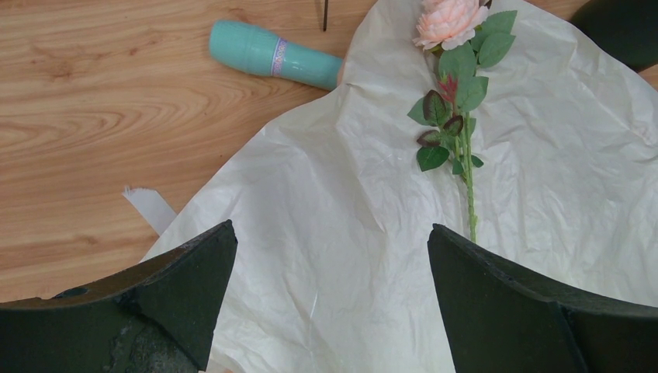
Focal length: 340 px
After the gripper moves 8 cm in its pointing direction, are the fingertips short of the point level with the paper at pixel x=330, y=200?
Options: Yes | No
Yes
Quick check: does the teal tube at pixel x=247, y=47 need to move right to match the stationary gripper's horizontal position?
Options: No | Yes
Yes
i'm wondering: would 10 cm forward take the fingertips past the teal tube at pixel x=247, y=47?
Options: No | Yes
No
For moving the teal tube at pixel x=247, y=47 to the paper at pixel x=330, y=200, state the direction in the image: up or down.
Options: up | down
down
